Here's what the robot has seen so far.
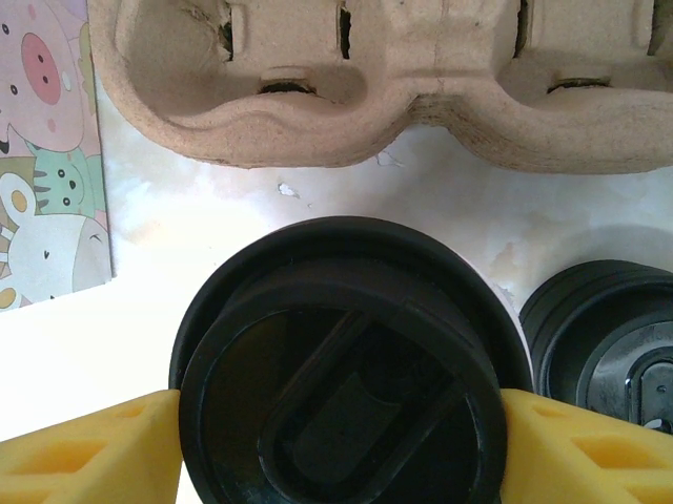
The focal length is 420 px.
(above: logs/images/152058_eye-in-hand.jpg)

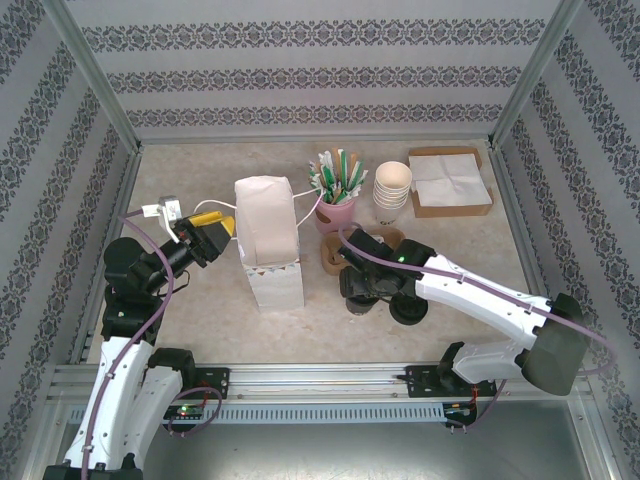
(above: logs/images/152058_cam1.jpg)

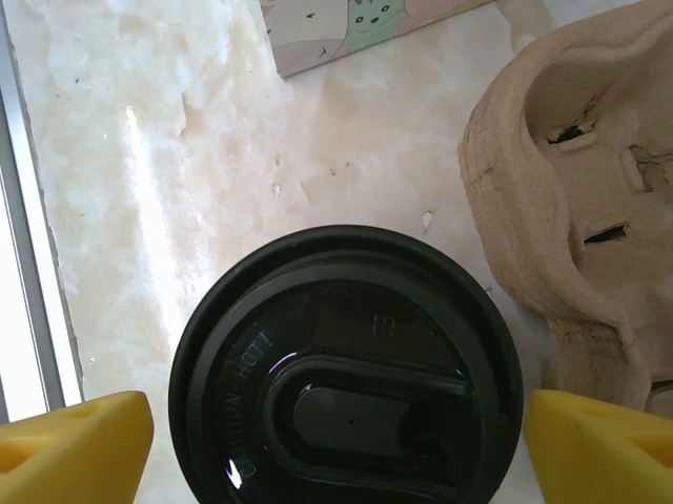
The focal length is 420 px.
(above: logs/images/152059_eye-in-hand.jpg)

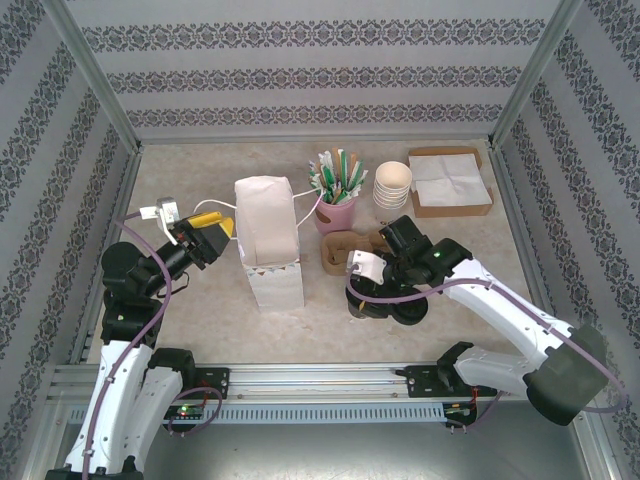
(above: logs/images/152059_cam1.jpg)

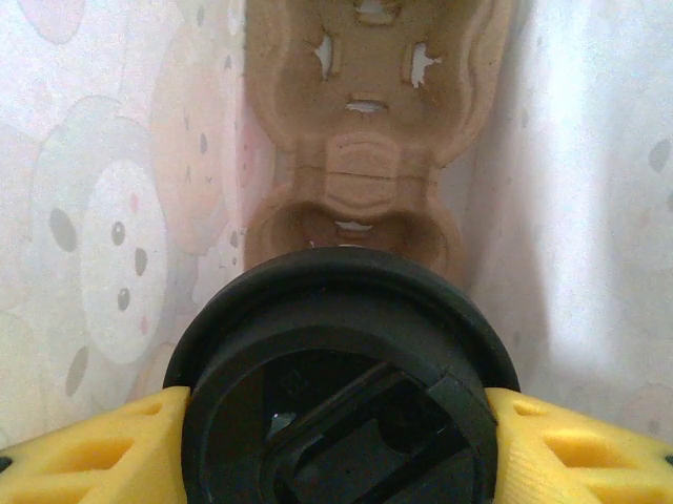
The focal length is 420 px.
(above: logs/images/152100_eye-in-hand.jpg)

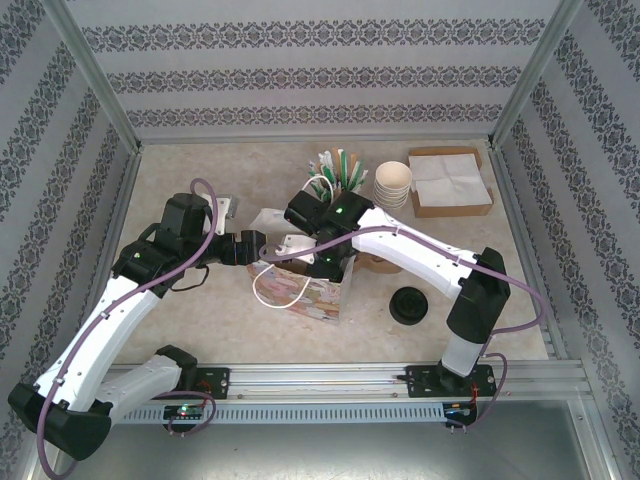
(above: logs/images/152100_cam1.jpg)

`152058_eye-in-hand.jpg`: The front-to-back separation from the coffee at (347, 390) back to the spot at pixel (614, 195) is 10.6 cm.
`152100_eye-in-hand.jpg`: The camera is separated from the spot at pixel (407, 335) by 7.7 cm.
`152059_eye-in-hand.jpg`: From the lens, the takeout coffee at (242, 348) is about 9.5 cm away.
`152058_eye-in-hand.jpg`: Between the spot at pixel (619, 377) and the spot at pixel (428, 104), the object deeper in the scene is the spot at pixel (619, 377).
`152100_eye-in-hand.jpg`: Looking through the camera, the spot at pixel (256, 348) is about 7.6 cm away.
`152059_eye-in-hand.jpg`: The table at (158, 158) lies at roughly 21.5 cm from the camera.
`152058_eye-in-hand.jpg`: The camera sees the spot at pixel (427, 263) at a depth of 9.9 cm.
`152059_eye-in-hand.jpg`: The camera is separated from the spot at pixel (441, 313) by 9.1 cm.
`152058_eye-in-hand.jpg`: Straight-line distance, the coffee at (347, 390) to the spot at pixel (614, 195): 17.6 cm.
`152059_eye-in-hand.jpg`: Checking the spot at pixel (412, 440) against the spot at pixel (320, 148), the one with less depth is the spot at pixel (412, 440).
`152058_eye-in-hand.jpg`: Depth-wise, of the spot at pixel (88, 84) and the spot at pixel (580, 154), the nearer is the spot at pixel (580, 154).
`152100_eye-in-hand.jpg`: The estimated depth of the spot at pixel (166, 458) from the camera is 7.9 cm.
